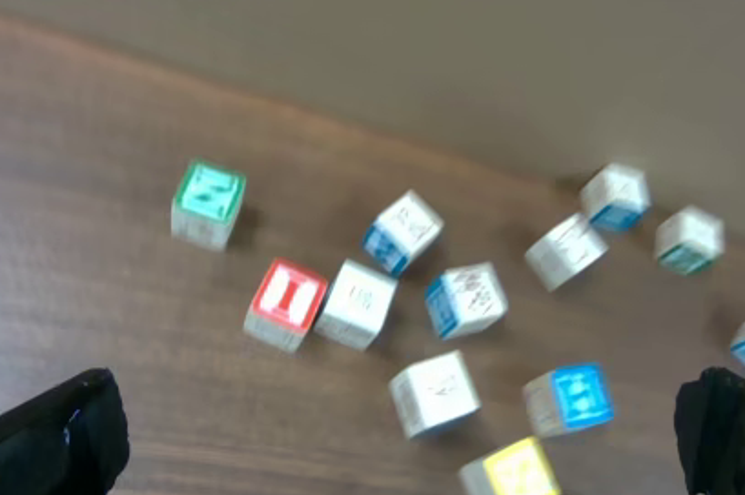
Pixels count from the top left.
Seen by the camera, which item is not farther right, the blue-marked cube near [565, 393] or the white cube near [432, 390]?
The white cube

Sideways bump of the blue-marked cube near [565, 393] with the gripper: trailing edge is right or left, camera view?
Left

